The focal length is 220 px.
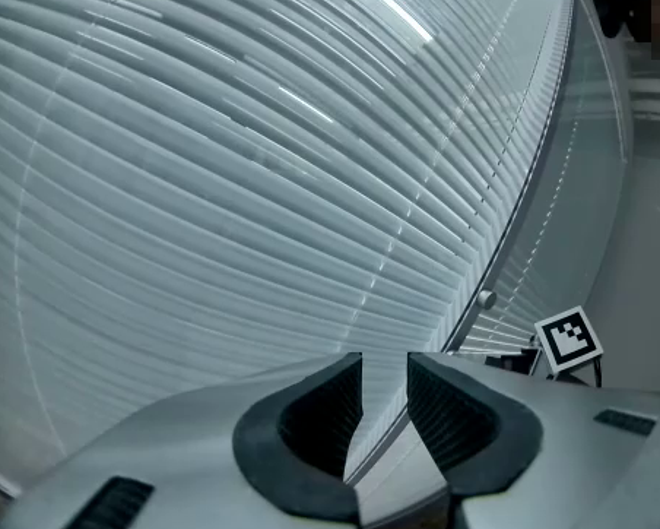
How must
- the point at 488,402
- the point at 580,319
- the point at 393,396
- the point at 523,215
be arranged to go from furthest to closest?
the point at 393,396 → the point at 523,215 → the point at 580,319 → the point at 488,402

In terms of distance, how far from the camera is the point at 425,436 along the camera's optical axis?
3.31 inches

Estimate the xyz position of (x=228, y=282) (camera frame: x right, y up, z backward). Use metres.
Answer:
(-0.094, -0.017, -0.205)

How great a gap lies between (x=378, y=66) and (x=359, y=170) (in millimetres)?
110

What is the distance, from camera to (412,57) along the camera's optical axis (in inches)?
6.58

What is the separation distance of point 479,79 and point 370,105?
18.1cm

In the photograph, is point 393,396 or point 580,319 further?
point 393,396

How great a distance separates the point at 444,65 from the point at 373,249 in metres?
0.241

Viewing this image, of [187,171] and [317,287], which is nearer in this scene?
[187,171]

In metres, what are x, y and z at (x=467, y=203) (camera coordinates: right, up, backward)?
(0.183, 0.082, -0.249)

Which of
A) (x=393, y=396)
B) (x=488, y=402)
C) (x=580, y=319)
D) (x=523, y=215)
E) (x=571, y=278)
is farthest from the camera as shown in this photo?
(x=571, y=278)

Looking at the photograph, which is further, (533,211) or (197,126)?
(533,211)

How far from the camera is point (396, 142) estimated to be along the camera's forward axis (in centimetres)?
20.0

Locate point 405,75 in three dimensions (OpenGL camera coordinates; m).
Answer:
(0.068, 0.199, -0.174)

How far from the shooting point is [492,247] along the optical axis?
0.265m

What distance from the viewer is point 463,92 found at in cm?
19.3

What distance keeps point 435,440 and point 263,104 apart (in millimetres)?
247

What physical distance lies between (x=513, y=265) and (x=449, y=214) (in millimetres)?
217

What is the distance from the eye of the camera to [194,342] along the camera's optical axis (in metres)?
0.213

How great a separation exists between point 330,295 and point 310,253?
0.053 meters

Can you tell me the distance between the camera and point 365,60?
0.530ft

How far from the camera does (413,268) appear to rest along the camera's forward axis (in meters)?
0.258

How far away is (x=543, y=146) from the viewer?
0.732ft
